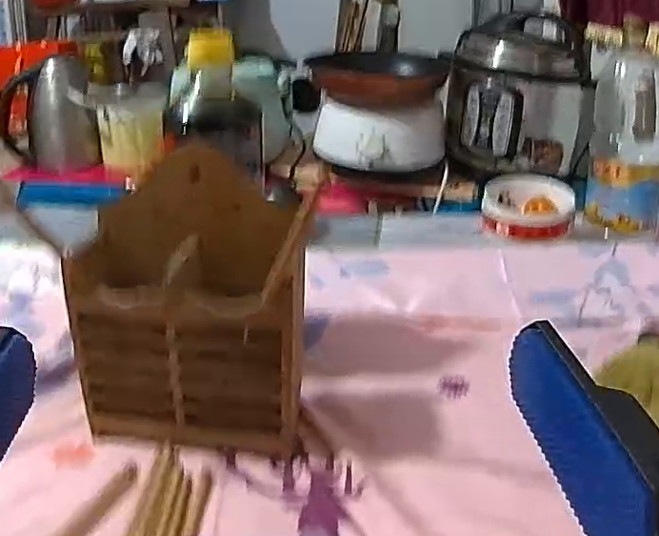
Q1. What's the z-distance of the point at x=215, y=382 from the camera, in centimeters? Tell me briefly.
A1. Looks like 35.7 centimetres.

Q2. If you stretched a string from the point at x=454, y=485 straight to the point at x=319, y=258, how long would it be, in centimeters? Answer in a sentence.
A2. That's roughly 35.2 centimetres.

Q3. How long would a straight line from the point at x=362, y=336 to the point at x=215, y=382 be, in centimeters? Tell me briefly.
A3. Looks like 18.5 centimetres.

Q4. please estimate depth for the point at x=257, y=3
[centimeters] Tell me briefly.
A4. About 229.7 centimetres from the camera.

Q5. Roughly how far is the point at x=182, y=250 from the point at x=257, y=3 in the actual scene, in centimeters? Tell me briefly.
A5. Around 223.6 centimetres, point to point.

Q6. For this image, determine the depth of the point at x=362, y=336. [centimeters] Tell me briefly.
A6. Somewhere near 51.3 centimetres.

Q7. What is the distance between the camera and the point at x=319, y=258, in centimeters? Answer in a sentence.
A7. It's roughly 65.3 centimetres from the lens.

